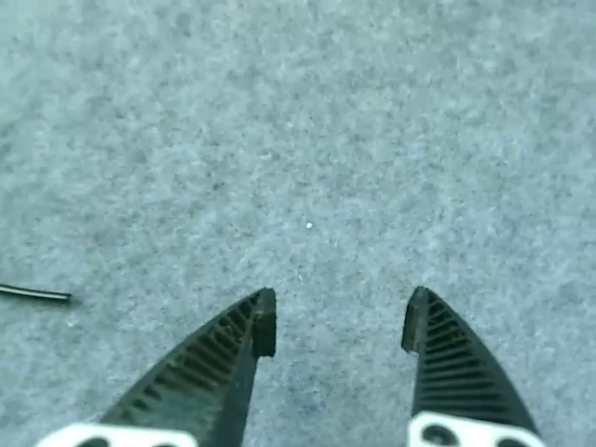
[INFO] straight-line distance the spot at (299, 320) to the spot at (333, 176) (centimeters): 5.1
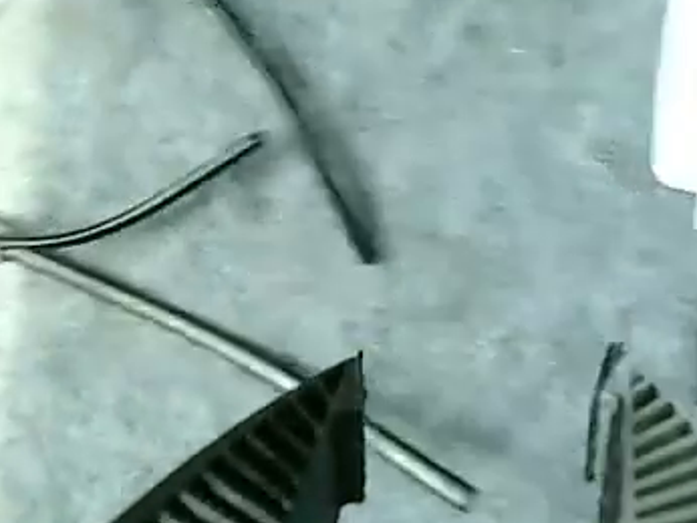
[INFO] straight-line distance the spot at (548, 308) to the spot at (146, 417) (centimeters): 10.3
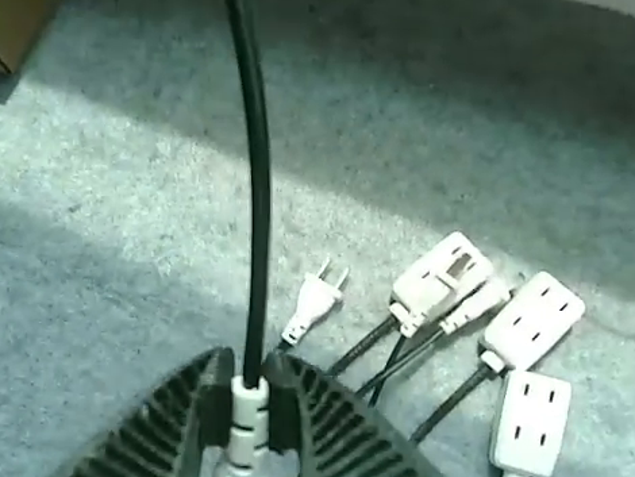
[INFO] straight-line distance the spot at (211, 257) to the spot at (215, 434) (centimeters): 24.1
